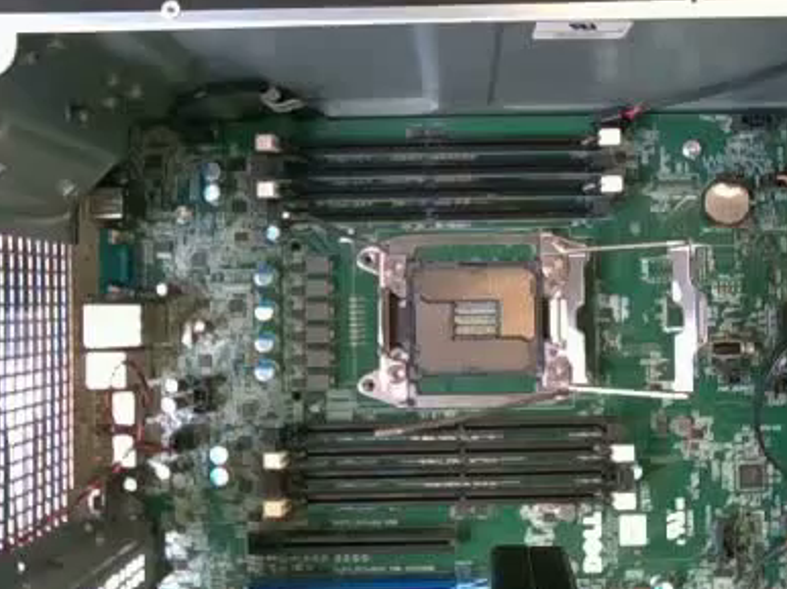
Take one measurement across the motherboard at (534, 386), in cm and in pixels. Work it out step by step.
Actual size ≈ 27.3 cm
Endpoints: (144, 418), (757, 368)
Size in the image = √((757 − 144)² + (418 − 368)²) = 615 px
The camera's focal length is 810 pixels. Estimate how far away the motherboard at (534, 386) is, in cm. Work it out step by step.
Depth = focal length × actual size ÷ size in the image = 810 × 27.3 ÷ 615 = 36.0 cm
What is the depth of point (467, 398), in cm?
35.6
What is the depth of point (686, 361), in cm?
30.9
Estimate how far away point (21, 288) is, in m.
0.287
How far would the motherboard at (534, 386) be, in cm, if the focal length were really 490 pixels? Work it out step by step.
Depth = focal length × actual size ÷ size in the image = 490 × 27.3 ÷ 615 = 21.8 cm
